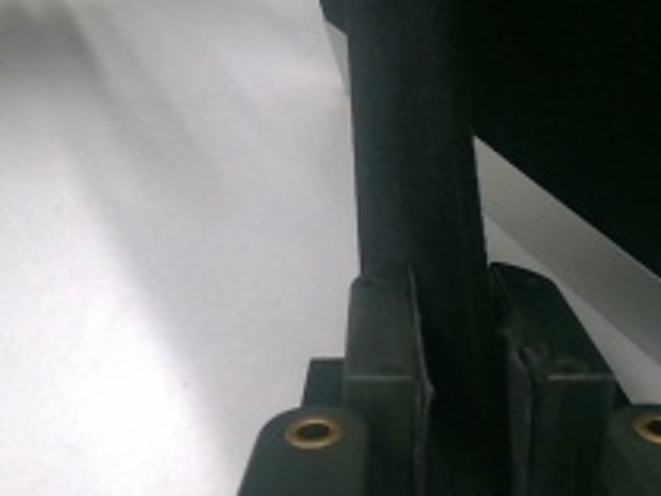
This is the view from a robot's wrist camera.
Query: Work out how far the point at 207,459 is from the black bracket at pixel 403,83. Report lengths in metres.
Result: Approx. 0.099 meters
Query: how far away is the black bracket at pixel 403,83 from the camera in this shot
Report lengths in metres.
Result: Approx. 0.089 meters
Query: Say the depth of the point at 289,99. Report lengths in metres.
Result: Approx. 0.222 meters
Query: Work out how far the point at 49,210 is from the camera's viewpoint. Report lengths in metres.
Result: Approx. 0.210 meters
